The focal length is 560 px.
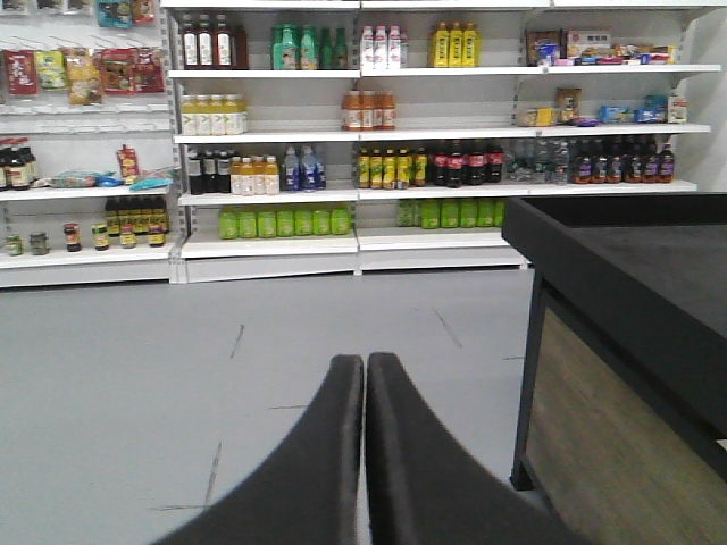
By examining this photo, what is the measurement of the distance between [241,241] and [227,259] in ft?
0.579

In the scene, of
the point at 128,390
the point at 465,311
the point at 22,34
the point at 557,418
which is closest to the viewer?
the point at 557,418

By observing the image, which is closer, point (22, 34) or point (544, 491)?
point (544, 491)

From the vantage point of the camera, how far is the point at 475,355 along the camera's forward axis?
209.3 cm

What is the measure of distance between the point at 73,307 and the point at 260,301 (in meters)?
0.842

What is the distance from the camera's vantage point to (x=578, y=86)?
310.4 cm

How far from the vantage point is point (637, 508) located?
0.908 metres

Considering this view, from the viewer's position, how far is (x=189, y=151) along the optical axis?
2895 mm

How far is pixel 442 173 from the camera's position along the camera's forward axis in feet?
9.770

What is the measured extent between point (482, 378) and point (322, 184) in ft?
4.684

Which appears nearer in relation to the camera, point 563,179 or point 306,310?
point 306,310

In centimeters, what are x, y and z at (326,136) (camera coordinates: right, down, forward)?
(-16.5, -58.6, 277.6)

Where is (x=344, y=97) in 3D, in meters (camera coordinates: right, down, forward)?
(-0.079, -0.822, 2.919)

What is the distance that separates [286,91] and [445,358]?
1683 mm

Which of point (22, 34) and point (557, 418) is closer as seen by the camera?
point (557, 418)

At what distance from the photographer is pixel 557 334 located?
1.187 m

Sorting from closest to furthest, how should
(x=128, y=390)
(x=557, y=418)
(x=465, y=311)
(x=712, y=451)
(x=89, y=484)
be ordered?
(x=712, y=451)
(x=557, y=418)
(x=89, y=484)
(x=128, y=390)
(x=465, y=311)

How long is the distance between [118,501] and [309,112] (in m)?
2.147

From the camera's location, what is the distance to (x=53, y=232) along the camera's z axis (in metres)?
3.060

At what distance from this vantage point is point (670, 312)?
0.720 metres

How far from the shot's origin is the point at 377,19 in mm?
2832

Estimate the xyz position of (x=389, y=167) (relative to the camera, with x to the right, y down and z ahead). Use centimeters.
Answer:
(15.1, -45.6, 290.9)

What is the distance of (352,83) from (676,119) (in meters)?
1.728
